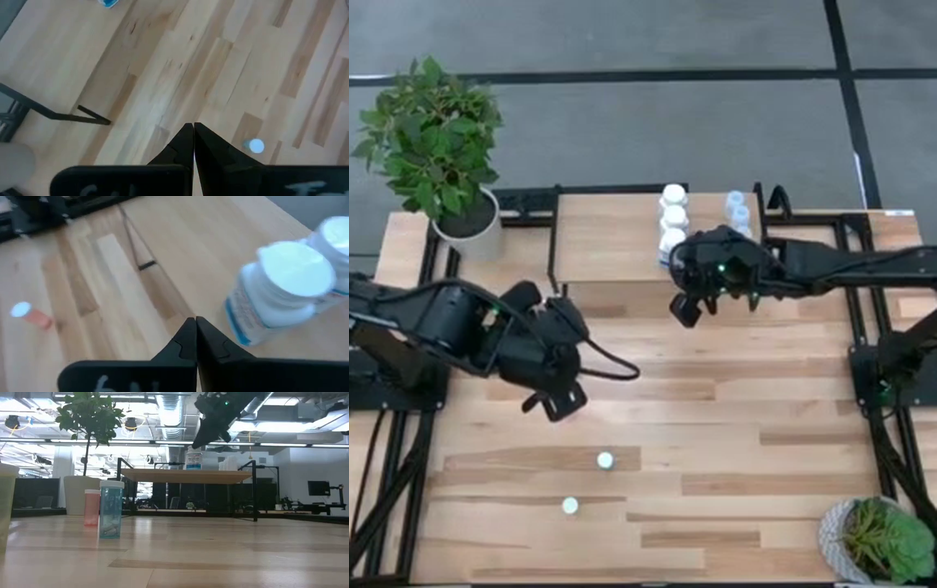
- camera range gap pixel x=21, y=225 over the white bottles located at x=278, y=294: 0.329 m
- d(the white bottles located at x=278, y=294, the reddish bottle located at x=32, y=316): 0.352 m
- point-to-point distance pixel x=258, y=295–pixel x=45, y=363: 0.352 m
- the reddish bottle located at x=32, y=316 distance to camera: 0.290 m
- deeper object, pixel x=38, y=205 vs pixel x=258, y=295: Pixel x=38, y=205
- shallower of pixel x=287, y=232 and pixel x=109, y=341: Pixel x=287, y=232
